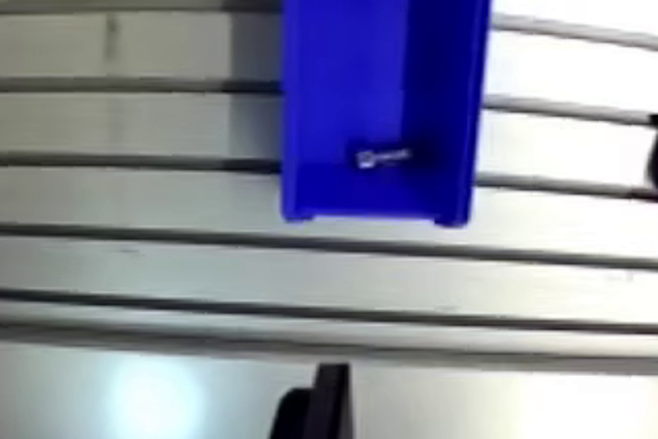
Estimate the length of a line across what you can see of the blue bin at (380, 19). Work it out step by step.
Actual size: about 10.3 cm
Edge pixels: (282, 73), (485, 81)
Size in the image = sqrt((485 - 282)^2 + (81 - 73)^2) = 203 px
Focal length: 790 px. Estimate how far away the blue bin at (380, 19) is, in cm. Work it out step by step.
Distance = focal length * actual size / size in the image = 790 * 10.3 / 203 = 40.1 cm
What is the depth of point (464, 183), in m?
0.416
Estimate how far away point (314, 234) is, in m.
0.500
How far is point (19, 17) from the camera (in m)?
0.425
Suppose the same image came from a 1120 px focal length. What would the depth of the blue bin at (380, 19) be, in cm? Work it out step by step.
Distance = focal length * actual size / size in the image = 1120 * 10.3 / 203 = 56.8 cm
